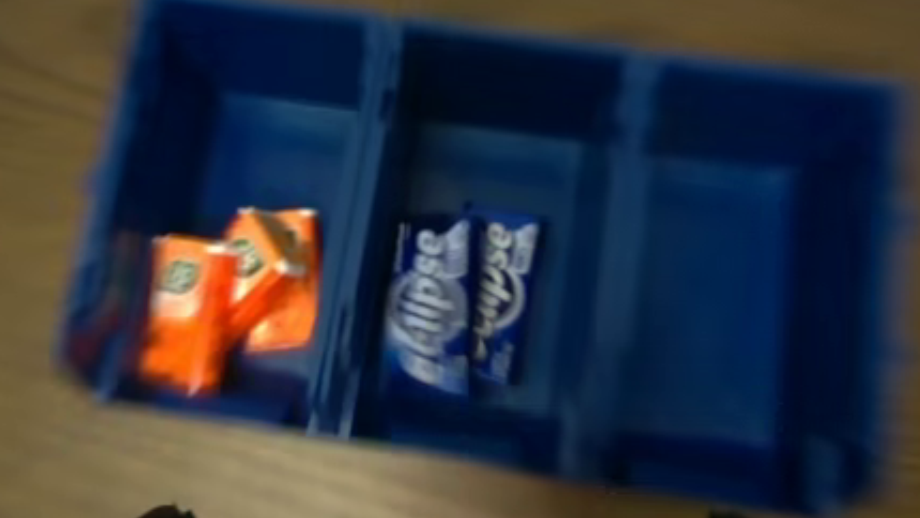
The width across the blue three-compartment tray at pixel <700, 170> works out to 16.8 centimeters.
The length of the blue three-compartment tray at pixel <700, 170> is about 28.9 centimeters.
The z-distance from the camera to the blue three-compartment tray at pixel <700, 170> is 33.7 centimeters.
